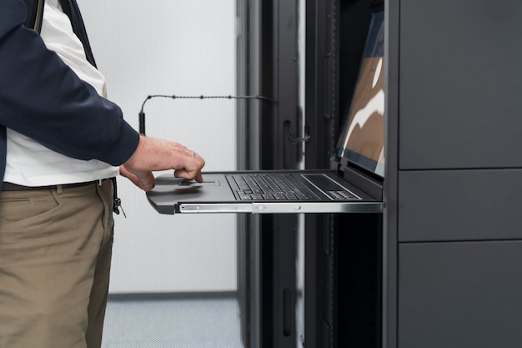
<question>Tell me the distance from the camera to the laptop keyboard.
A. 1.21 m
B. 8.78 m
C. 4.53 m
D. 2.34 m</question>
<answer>D</answer>
